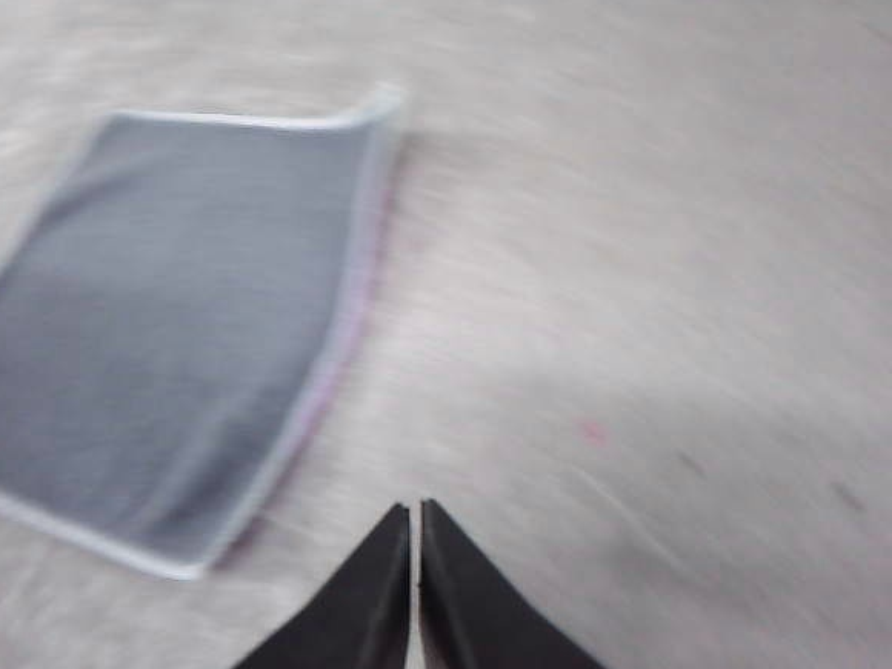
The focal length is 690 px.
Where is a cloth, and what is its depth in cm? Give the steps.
Position in the image: (156, 332)
Endpoints: (31, 525), (297, 117)
Size in the image = √((297 − 31)² + (525 − 117)²) = 487 px
Physical size ≈ 25.8 cm
Depth = focal length × physical size / size in the image = 690 × 25.8 / 487 = 36.6 cm
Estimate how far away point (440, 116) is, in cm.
38.8
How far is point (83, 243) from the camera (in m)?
0.393
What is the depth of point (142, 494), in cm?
30.6
